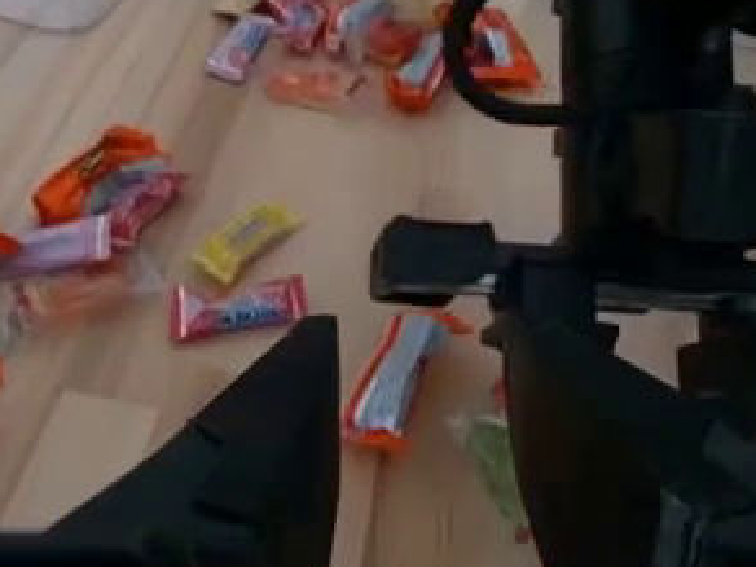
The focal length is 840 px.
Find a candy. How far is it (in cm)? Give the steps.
Position in the image: (267, 306)
Edge pixels: (172, 314), (304, 302)
Size in the image = √((304 - 172)² + (314 - 302)²) = 133 px
Real size ≈ 5.9 cm
Depth = focal length · real size / size in the image = 840 · 5.9 / 133 = 37.3 cm
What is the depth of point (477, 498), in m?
0.334
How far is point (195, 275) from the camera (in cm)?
39.8
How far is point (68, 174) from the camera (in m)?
0.403
